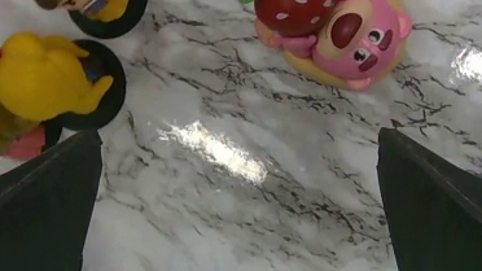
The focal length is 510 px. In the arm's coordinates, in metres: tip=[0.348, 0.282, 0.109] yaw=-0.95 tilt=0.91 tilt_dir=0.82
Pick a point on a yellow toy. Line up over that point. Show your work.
Yellow toy: at (48, 78)
Where the gripper would land: (293, 120)
Error right in the picture ≈ -0.090 m
Error up in the picture ≈ 0.020 m
Picture right, in the arm's axes = (cos(yaw), sin(yaw)) = (cos(-0.95), sin(-0.95)) = (0.582, -0.813)
Picture up, in the arm's axes = (-sin(yaw), cos(yaw)) = (0.813, 0.582)
Move = error right · picture right + error up · picture up = -0.090 · (0.582, -0.813) + 0.020 · (0.813, 0.582) = (-0.036, 0.085) m
New position = tip + move = (0.348, 0.282) + (-0.036, 0.085) = (0.312, 0.367) m
Length of the move = √((-0.036)² + 0.085²) = 0.092 m
Lined up already (within 0.02 m)? 0.092 ≥ 0.02, so no
